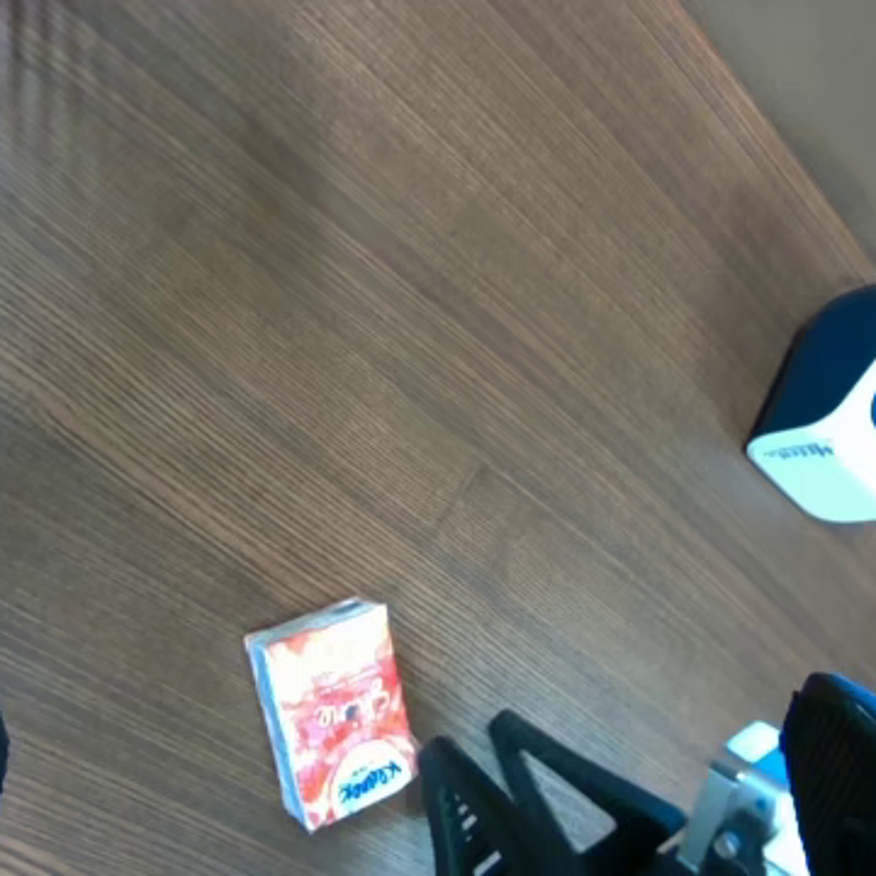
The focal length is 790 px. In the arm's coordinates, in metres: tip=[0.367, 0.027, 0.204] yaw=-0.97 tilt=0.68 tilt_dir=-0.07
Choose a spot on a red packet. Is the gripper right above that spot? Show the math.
Red packet: at (324, 665)
Going straight down, the gripper lands at: (125, 561)
Gap right in the picture ≈ 0.067 m
Gap up in the picture ≈ -0.038 m
Picture right, in the arm's axes = (cos(yaw), sin(yaw)) = (cos(-0.97), sin(-0.97)) = (0.565, -0.825)
Picture up, in the arm's axes = (-sin(yaw), cos(yaw)) = (0.825, 0.565)
Move = gap right * picture right + gap up * picture up = 0.067 * (0.565, -0.825) + (-0.038) * (0.825, 0.565) = (0.007, -0.077) m
Goal = tip + move = (0.367, 0.027) + (0.007, -0.077) = (0.374, -0.050) m
Distance to move = sqrt(0.007^2 + (-0.077)^2) = 0.077 m
Lined up (within 0.02 m)? 0.077 >= 0.02, so no
